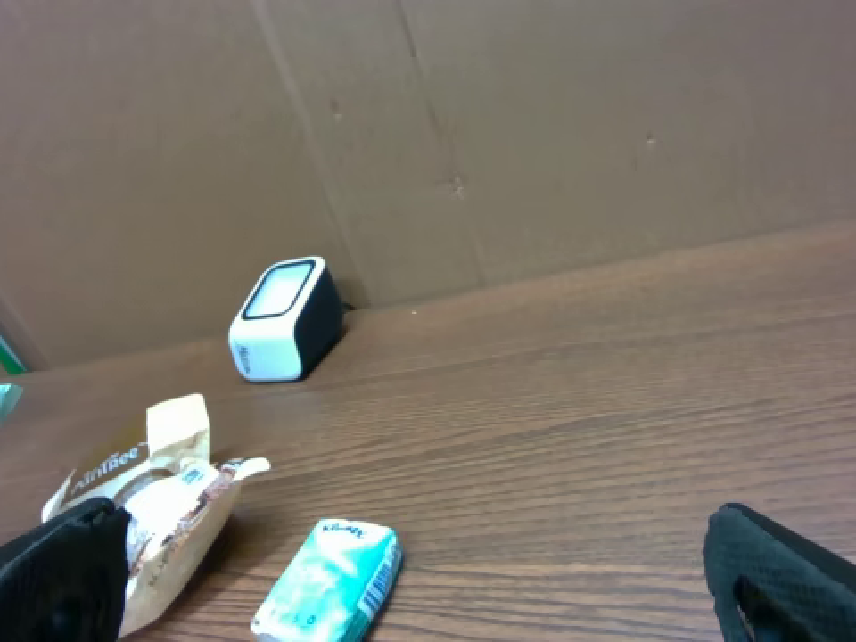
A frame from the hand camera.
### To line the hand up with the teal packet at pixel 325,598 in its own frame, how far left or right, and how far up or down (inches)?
2.1 in left and 7.1 in down.

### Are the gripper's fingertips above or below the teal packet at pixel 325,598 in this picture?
Above.

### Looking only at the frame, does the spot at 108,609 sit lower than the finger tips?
Yes.

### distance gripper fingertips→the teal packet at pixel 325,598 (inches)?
9.2 in.

